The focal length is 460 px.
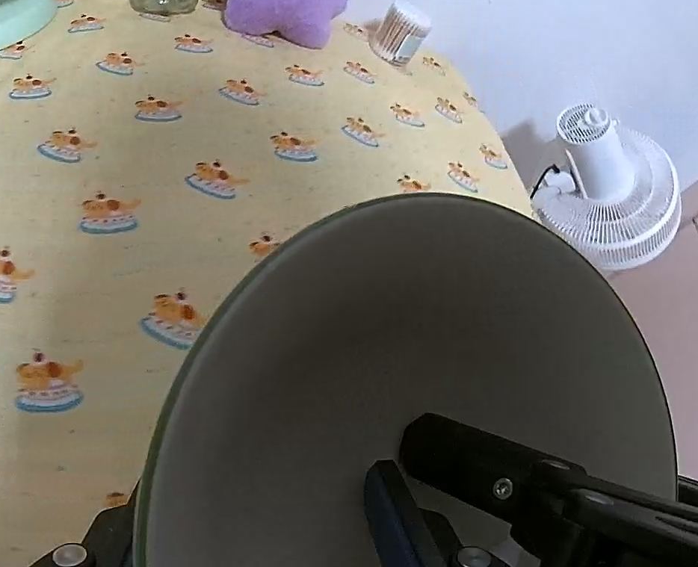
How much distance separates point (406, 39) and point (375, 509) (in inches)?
21.45

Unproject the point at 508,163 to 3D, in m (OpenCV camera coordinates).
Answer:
(0.197, -0.149, 0.526)

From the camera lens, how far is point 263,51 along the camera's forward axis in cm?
43.3

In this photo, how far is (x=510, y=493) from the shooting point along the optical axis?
9.4 centimetres

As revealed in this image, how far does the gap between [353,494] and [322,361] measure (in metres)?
0.039

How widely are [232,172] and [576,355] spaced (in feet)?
0.917

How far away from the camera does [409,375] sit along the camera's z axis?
12.3 cm

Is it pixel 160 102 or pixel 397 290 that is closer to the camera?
pixel 397 290

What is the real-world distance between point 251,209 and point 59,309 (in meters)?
0.148

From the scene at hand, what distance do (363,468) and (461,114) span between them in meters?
0.512

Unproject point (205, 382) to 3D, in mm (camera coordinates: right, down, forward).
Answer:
(-21, 14, 62)

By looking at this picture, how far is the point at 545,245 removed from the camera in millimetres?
100

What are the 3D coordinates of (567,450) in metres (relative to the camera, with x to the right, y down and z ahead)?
(0.064, 0.044, 0.113)

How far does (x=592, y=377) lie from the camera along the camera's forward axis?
4.28 inches

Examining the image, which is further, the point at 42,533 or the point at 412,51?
the point at 412,51

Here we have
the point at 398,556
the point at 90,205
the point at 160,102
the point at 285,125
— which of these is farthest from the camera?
the point at 285,125

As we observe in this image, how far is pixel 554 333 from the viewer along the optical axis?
4.37 inches

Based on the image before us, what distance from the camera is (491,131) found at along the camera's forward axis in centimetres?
55.1

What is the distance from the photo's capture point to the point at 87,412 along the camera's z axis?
7.96 inches

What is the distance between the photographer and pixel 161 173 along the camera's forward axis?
30.0cm

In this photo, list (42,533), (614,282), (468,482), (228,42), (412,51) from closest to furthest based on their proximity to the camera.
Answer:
(468,482) < (42,533) < (228,42) < (412,51) < (614,282)

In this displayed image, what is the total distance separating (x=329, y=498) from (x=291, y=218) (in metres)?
0.242

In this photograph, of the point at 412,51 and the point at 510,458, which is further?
the point at 412,51
